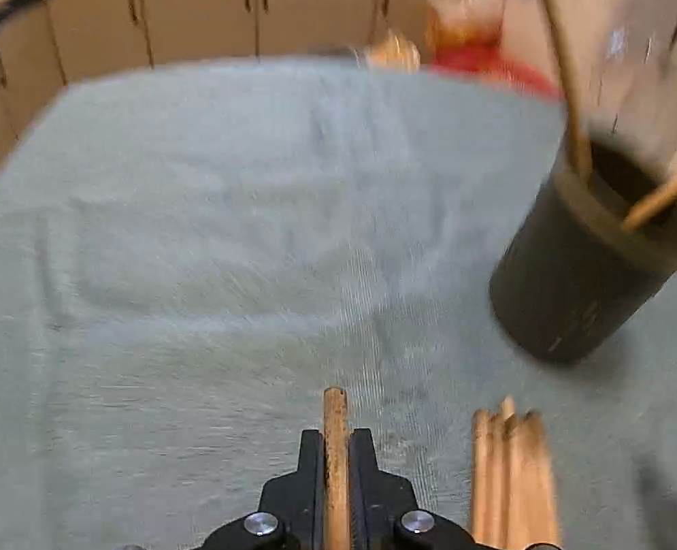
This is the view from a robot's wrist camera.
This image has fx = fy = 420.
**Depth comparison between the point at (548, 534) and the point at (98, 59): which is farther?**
It would be the point at (98, 59).

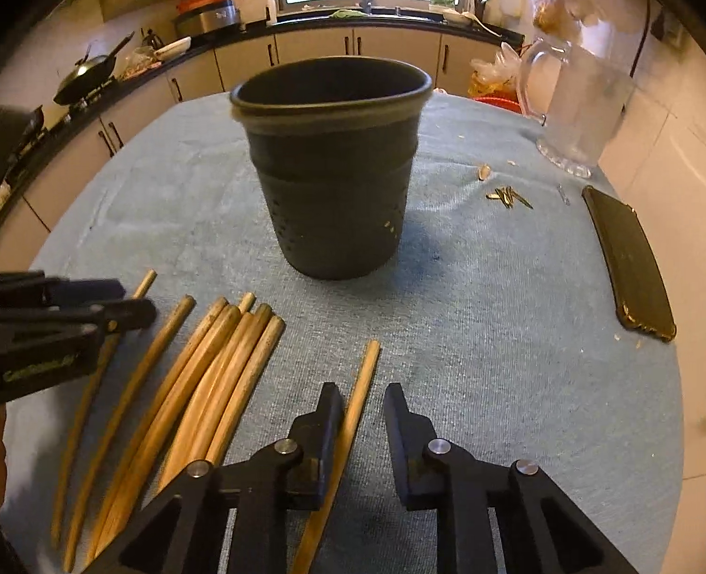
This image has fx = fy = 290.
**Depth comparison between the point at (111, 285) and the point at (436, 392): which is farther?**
It would be the point at (111, 285).

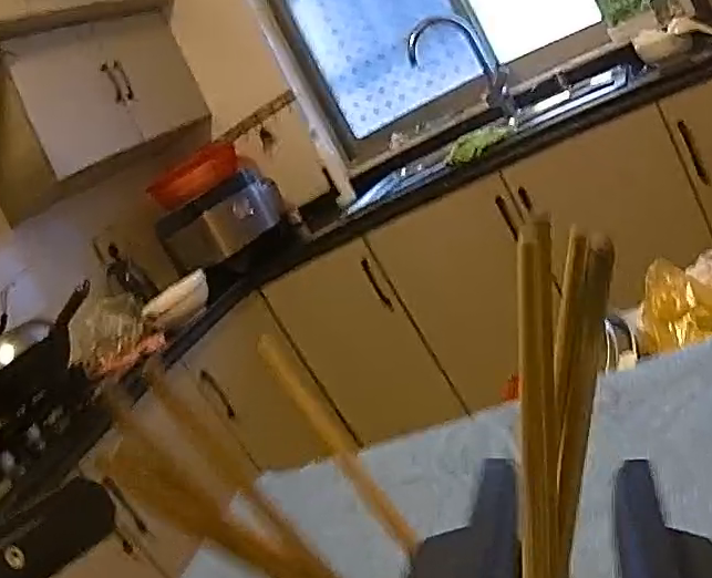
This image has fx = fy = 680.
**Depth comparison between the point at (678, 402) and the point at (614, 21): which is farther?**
It would be the point at (614, 21).

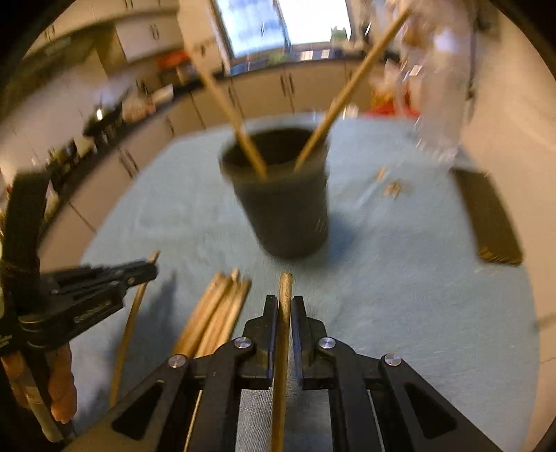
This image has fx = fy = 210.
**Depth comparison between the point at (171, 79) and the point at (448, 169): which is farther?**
It would be the point at (171, 79).

